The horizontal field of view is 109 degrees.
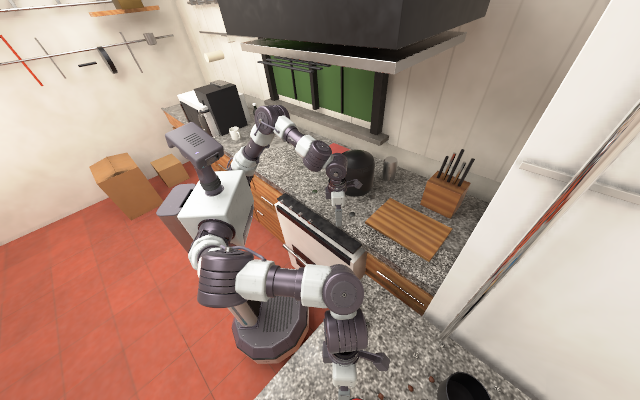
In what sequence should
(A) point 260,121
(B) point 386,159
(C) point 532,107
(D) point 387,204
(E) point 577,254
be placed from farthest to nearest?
(B) point 386,159, (D) point 387,204, (C) point 532,107, (A) point 260,121, (E) point 577,254

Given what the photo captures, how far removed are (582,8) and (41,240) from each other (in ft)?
15.23

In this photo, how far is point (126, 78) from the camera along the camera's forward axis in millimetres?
2756

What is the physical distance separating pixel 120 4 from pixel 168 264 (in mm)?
2587

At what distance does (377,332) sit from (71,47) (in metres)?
3.78

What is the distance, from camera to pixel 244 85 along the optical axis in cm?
259.7

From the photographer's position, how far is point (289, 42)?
938mm

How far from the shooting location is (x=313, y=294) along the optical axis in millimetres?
397

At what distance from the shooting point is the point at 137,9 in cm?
235.7

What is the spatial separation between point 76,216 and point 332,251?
3.54m

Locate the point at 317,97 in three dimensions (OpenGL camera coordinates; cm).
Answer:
(-2.0, 82.6, -184.7)

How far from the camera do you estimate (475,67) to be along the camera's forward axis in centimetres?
106.6

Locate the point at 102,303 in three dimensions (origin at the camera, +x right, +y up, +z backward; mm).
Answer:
(-1919, -913, -2023)

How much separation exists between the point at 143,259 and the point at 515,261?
2.93 meters

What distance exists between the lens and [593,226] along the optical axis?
0.42m

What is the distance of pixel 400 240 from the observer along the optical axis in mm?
1180

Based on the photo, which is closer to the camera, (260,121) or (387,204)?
(260,121)

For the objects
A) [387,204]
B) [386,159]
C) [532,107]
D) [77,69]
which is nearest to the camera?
[532,107]

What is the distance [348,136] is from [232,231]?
54.29 inches

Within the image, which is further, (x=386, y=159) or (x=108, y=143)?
(x=108, y=143)

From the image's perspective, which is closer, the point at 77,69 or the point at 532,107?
the point at 532,107

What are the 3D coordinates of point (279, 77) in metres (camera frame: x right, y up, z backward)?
(-0.367, 1.111, -2.078)

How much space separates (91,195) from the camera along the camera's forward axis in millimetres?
3007
